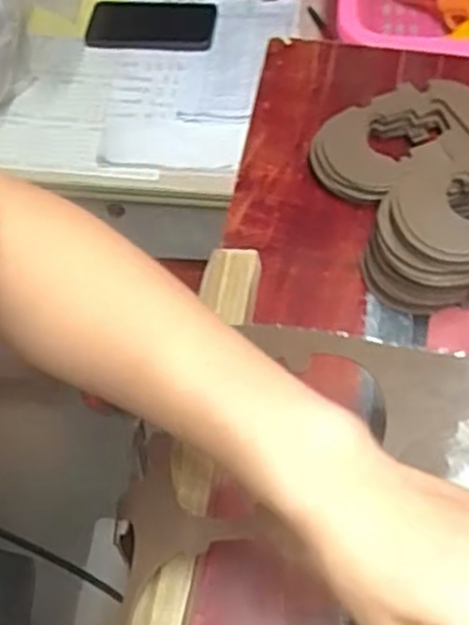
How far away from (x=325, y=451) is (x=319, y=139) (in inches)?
12.31

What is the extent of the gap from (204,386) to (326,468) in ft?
0.200

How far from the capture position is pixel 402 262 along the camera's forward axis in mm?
441

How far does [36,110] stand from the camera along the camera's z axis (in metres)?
0.875

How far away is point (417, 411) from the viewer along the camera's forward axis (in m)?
0.380

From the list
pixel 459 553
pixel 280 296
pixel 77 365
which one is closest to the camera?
pixel 459 553

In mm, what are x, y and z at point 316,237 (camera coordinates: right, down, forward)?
(58, -51, 513)

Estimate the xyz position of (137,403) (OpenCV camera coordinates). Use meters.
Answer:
(-0.042, 0.041, 0.321)

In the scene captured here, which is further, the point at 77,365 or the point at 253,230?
the point at 253,230

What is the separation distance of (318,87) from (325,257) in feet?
0.543

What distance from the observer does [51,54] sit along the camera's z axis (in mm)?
911

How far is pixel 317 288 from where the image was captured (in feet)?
1.616

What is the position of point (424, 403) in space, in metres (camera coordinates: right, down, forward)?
(0.102, 0.049, 0.381)

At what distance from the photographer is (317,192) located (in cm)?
53.3

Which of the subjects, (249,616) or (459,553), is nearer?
(459,553)

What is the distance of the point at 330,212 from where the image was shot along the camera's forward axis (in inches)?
20.63

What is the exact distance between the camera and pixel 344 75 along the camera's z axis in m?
0.591

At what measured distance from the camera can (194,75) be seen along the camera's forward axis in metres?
0.882

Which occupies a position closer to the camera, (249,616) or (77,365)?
(77,365)

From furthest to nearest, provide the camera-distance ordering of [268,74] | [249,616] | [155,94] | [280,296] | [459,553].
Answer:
[155,94] > [268,74] > [280,296] > [249,616] > [459,553]

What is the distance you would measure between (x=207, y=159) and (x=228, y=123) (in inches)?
2.05

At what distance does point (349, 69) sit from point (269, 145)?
100mm

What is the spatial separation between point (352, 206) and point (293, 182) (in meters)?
0.048
